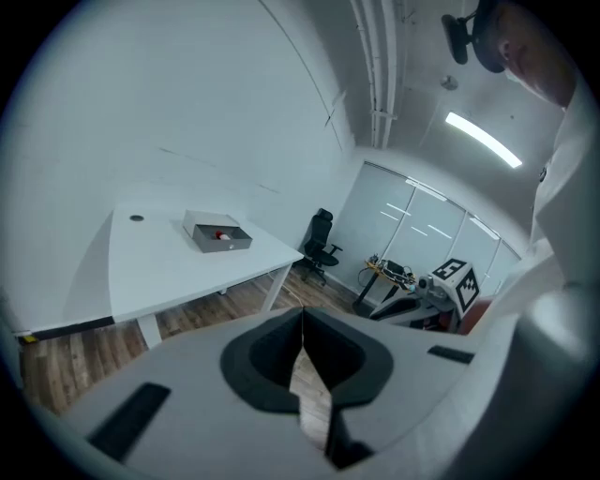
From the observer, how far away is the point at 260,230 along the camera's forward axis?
0.906 meters

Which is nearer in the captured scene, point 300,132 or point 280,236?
point 300,132

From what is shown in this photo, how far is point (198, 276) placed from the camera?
0.317 meters

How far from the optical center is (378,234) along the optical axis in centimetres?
208.8

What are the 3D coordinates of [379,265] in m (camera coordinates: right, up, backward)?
(0.925, -0.311, -1.528)

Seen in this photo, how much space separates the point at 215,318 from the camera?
0.827 metres

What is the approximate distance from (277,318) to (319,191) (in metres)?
1.875

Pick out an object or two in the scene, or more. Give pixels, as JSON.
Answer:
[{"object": "box", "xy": [202, 230]}]

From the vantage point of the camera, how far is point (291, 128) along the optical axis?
89.1 centimetres

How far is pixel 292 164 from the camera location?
1.122 m

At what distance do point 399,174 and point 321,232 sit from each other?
1.600 metres

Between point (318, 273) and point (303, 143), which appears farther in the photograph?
point (318, 273)

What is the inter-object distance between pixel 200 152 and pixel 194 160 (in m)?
0.049

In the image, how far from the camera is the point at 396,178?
190.5 cm

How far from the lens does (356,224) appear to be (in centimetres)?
222.1

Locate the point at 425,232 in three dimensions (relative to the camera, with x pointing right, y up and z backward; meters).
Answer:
(1.923, 0.100, -1.772)

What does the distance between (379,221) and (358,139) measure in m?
1.455

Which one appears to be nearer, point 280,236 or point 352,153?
point 280,236
